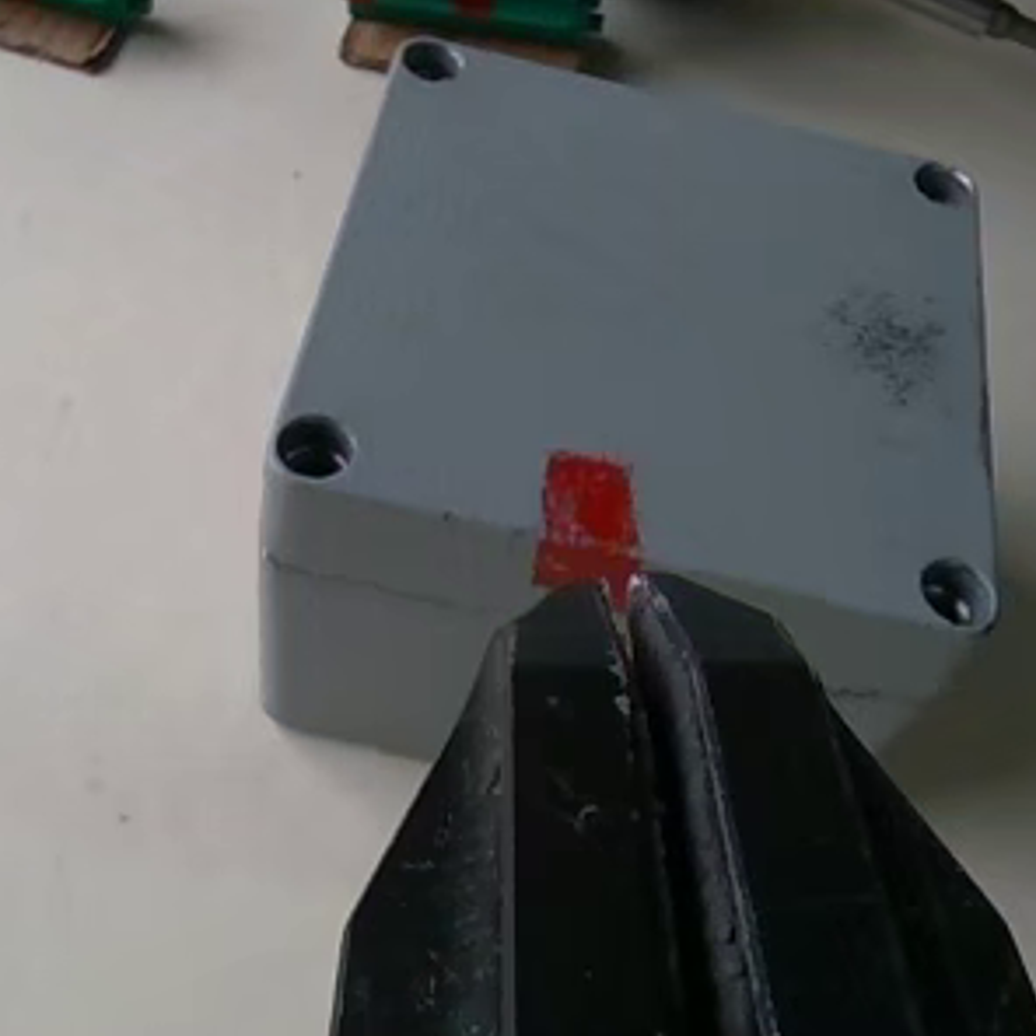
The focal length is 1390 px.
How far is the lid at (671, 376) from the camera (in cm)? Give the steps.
Actual span: about 7.5 cm
Opposite edges: (320, 294), (985, 449)
Span in pixels = sqrt((985 - 320)^2 + (449 - 294)^2) = 683 px
Depth = focal length * actual span / span in pixels = 1390 * 7.5 / 683 = 15.3 cm
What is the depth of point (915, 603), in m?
0.140
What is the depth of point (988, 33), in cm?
26.2
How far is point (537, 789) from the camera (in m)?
0.069
